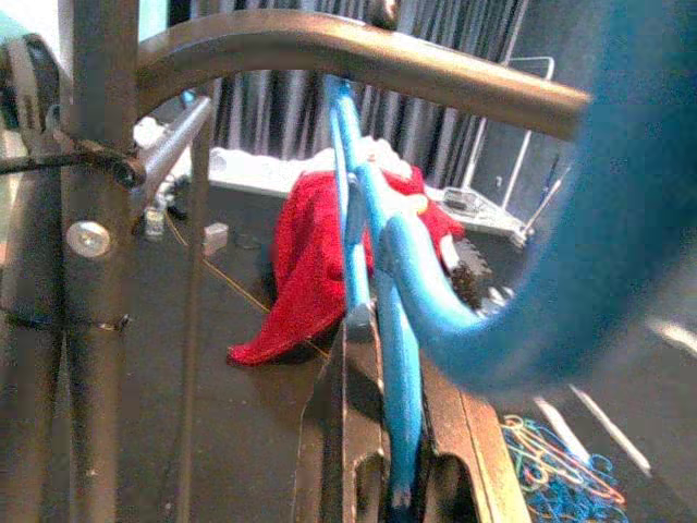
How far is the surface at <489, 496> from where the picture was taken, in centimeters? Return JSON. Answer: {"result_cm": 6.1}
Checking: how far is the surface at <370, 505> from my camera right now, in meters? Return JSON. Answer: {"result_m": 0.065}
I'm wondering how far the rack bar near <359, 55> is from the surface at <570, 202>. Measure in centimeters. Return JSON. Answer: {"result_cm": 11.4}
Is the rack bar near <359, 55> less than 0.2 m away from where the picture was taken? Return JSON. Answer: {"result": true}
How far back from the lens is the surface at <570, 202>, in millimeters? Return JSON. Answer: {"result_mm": 56}
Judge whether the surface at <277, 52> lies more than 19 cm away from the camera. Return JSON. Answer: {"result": false}
